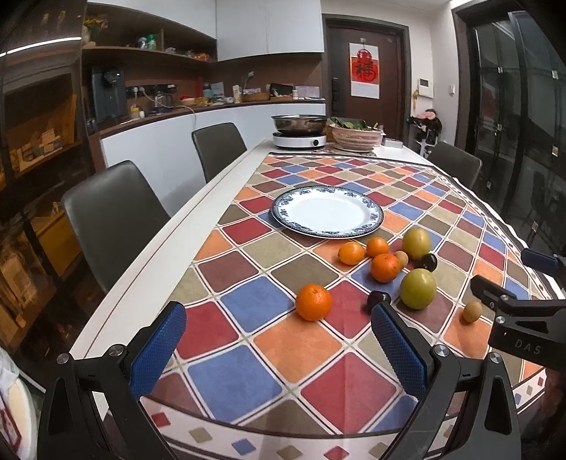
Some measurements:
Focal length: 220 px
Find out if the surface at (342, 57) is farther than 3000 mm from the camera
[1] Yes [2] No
2

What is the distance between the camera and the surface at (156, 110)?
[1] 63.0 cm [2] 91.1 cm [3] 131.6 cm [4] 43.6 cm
3

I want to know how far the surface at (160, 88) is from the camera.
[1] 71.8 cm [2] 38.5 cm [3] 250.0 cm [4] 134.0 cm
4

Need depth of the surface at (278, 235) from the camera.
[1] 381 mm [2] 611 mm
1

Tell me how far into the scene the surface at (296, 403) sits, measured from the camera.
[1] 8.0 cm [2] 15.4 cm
2

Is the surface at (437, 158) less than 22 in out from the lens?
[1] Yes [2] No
2

